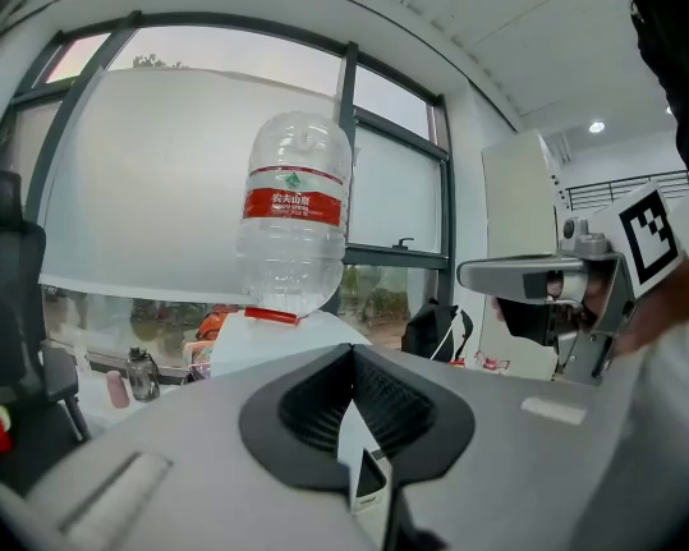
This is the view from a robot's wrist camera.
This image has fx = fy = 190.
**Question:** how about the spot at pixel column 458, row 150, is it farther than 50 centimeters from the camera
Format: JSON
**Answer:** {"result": true}

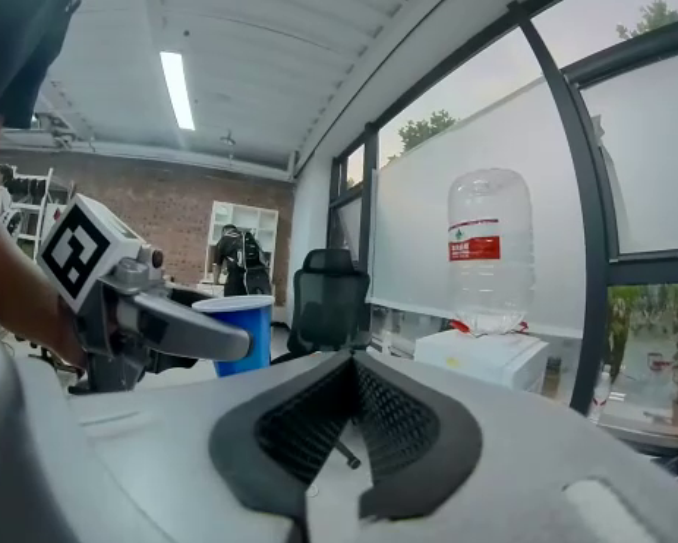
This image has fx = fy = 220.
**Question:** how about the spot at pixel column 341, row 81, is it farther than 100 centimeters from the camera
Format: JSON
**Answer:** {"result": true}

